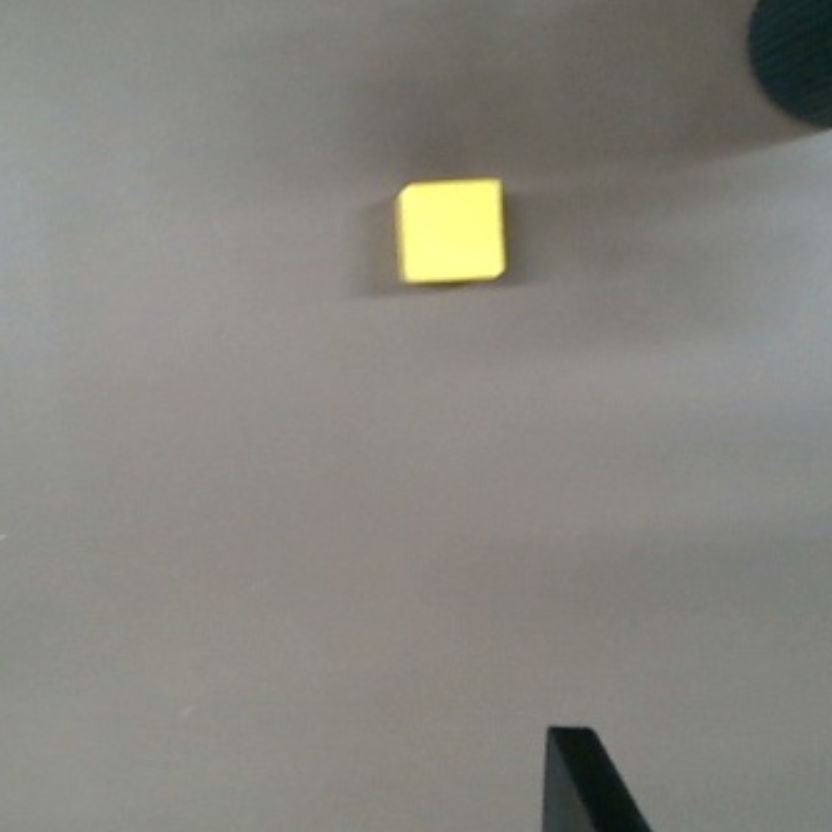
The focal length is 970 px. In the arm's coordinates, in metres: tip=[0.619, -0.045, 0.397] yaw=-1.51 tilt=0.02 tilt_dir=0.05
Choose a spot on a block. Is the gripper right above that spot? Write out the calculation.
Block: pixel (448, 233)
Where the gripper would land: (308, 438)
Gap right in the picture ≈ 0.075 m
Gap up in the picture ≈ 0.114 m
Picture right, in the arm's axes = (cos(yaw), sin(yaw)) = (cos(-1.51), sin(-1.51)) = (0.061, -0.998)
Picture up, in the arm's axes = (-sin(yaw), cos(yaw)) = (0.998, 0.061)
Move = gap right · picture right + gap up · picture up = 0.075 · (0.061, -0.998) + 0.114 · (0.998, 0.061) = (0.118, -0.068) m
Target = tip + move = (0.619, -0.045) + (0.118, -0.068) = (0.737, -0.113) m
Distance to move = √(0.118² + (-0.068)²) = 0.136 m
Lined up (within 0.02 m)? 0.136 ≥ 0.02, so no
